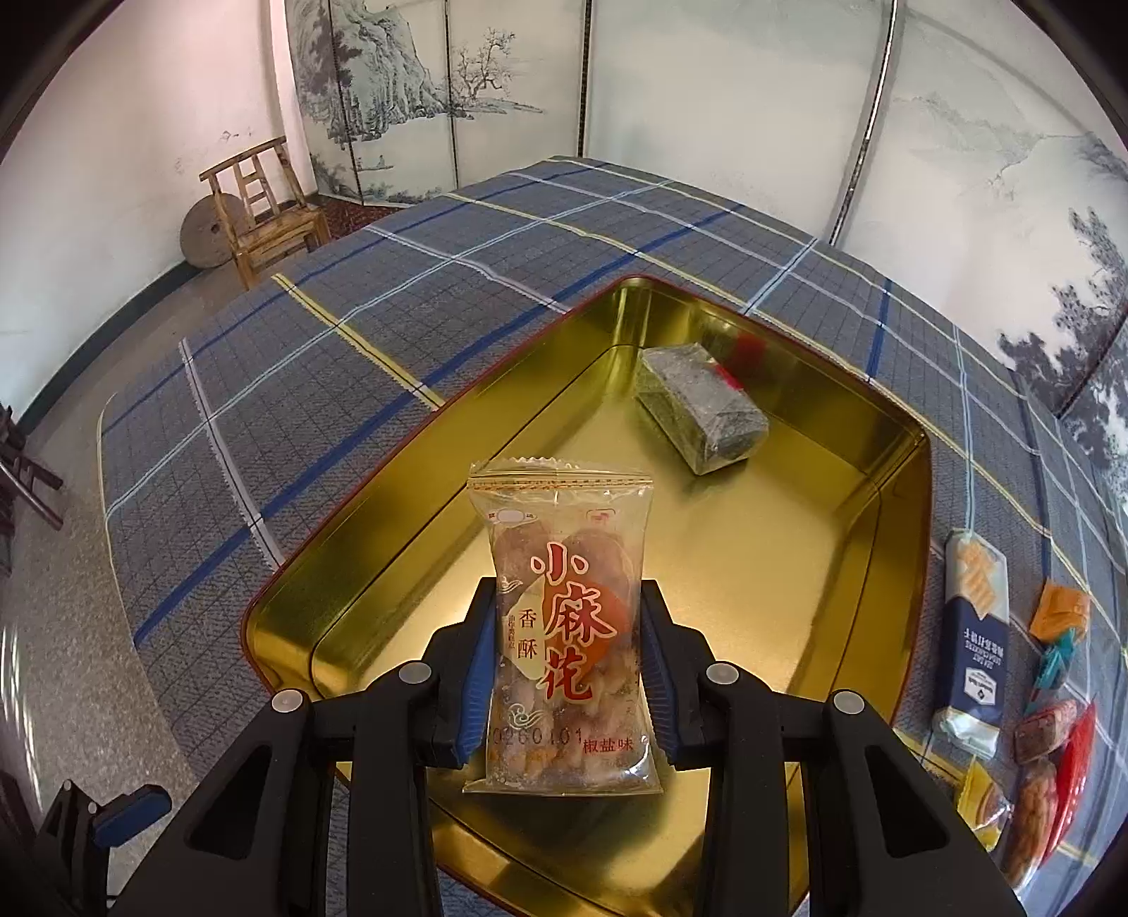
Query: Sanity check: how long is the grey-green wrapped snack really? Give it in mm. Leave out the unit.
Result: 67
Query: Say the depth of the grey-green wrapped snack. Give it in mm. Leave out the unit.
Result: 181
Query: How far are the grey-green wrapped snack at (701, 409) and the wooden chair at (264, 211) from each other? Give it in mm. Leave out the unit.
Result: 2089
